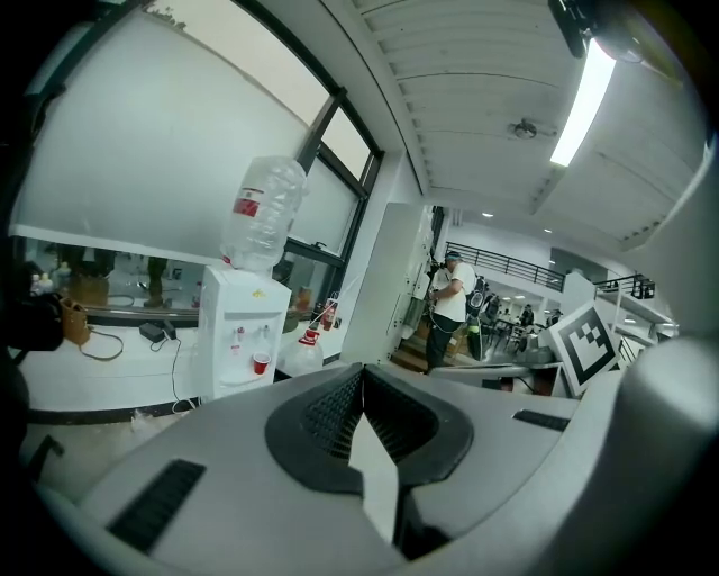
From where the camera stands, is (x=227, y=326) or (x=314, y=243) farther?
(x=314, y=243)

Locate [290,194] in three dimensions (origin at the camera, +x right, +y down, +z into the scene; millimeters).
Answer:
(-272, -355, 581)

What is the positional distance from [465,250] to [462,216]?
1484mm

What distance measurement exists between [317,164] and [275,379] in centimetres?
170.9

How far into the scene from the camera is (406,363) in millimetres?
2249

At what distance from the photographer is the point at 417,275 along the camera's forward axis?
2002 millimetres

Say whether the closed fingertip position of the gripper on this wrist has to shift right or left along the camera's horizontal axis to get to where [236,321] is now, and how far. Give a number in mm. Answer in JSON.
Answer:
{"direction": "left", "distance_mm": 474}

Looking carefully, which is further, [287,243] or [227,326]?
[287,243]

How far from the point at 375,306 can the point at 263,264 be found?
127.0 cm

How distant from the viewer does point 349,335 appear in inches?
71.71

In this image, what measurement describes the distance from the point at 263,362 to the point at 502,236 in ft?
28.129

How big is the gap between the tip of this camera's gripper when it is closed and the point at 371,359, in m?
1.750

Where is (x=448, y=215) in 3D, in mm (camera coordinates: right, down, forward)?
(3718, -2987, 6415)

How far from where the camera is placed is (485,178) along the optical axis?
1.935m

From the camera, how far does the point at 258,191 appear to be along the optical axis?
0.512m

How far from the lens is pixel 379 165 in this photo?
74.41 inches

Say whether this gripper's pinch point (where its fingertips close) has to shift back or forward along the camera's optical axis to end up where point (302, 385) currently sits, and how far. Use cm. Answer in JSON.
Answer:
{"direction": "back", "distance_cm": 3.2}

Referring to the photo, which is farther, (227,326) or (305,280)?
(305,280)

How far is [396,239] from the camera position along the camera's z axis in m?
1.692

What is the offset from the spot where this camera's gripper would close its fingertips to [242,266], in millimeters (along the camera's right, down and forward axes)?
(-461, -129, 459)

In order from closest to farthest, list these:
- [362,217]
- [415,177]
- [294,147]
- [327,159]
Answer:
[294,147]
[327,159]
[362,217]
[415,177]

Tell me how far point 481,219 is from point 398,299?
7.047m

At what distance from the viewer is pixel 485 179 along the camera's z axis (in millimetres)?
1950

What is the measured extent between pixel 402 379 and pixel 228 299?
23.84 inches

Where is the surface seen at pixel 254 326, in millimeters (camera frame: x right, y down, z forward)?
(-436, 168, 620)

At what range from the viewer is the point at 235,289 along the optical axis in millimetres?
491

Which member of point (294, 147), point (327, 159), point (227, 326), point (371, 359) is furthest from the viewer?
point (371, 359)
